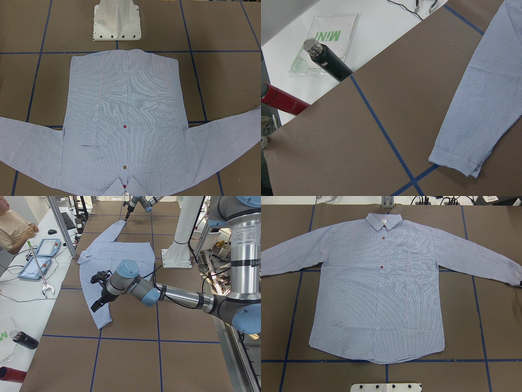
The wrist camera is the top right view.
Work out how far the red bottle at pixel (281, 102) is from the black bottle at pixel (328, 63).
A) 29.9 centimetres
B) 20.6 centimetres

B

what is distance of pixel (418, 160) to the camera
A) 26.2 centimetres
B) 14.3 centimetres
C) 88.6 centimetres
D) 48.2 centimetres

D

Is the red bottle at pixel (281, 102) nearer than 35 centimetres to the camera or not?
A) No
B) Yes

A

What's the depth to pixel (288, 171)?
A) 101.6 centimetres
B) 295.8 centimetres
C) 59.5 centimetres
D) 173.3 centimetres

C

